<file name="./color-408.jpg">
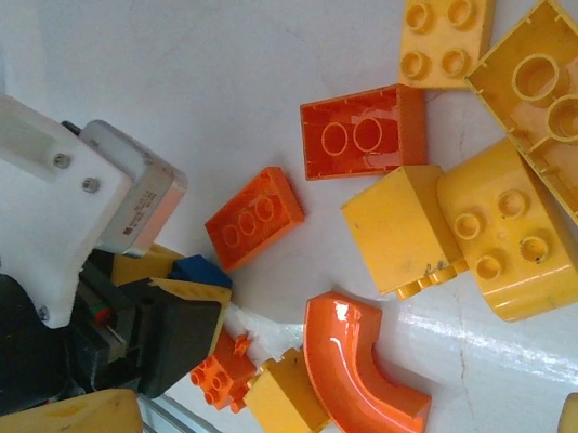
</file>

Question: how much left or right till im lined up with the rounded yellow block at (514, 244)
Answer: Right: 5.4cm

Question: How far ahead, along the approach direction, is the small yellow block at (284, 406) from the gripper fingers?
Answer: 8.4cm

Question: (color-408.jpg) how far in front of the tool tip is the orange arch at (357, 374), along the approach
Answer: 8.0cm

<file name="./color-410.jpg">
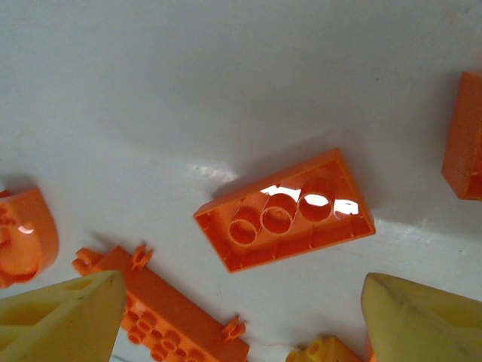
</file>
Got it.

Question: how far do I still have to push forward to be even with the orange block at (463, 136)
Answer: 0.9cm

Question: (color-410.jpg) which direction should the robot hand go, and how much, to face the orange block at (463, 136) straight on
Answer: Right: 6.0cm, then up: 4.7cm

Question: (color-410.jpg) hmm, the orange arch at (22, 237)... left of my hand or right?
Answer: Left

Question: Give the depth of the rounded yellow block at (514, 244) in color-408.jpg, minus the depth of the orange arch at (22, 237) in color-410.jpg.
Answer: -3.5cm

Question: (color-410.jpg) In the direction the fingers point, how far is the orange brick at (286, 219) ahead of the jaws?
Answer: 2.7cm

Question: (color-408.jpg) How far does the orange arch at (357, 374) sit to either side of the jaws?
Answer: Right: 0.4cm

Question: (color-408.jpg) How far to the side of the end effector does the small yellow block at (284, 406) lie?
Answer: Left: 3.2cm

